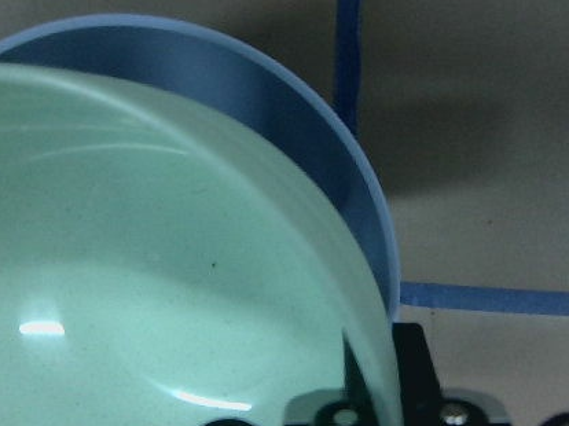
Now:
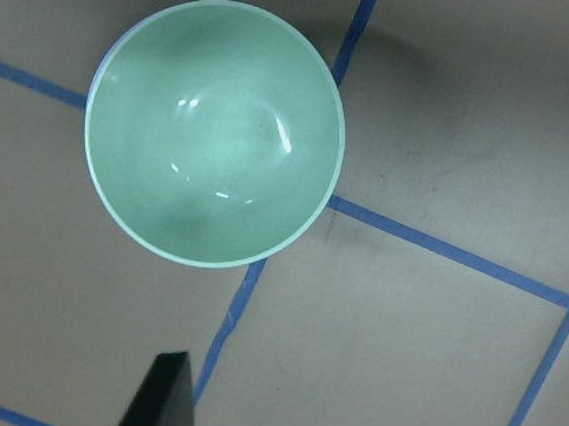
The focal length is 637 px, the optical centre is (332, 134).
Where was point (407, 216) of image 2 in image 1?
[561, 275]
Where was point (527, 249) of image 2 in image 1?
out of view
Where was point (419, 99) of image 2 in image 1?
[510, 65]
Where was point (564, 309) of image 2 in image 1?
out of view
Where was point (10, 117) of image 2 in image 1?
out of view
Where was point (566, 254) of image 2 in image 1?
out of view
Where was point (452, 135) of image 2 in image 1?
out of view
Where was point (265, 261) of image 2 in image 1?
out of view
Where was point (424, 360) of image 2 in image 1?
out of view
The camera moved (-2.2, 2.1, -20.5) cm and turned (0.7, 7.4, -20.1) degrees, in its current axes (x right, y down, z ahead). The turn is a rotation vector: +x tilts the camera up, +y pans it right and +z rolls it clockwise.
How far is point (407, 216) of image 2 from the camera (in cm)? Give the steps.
Same point in image 1: (561, 275)
Lens distortion: small
With the camera's turn undone = (561, 275) rotated by (-0.7, -7.4, 20.1) degrees = (413, 333)
Parallax in y = 333 - 216 = 117 px
Pixels from centre = 333 - 134 = 199 px
Depth = (focal length * move down - pixels from centre * move ahead) / parallax = (637 * 2.1 - 199 * (-20.5)) / 117 = (1337.7 - (-4079.5)) / 117 = 5417.2 / 117 = 46.3 cm
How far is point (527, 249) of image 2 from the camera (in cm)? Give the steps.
Same point in image 1: out of view, so can't triangulate
Depth by eye: about 47.3 cm
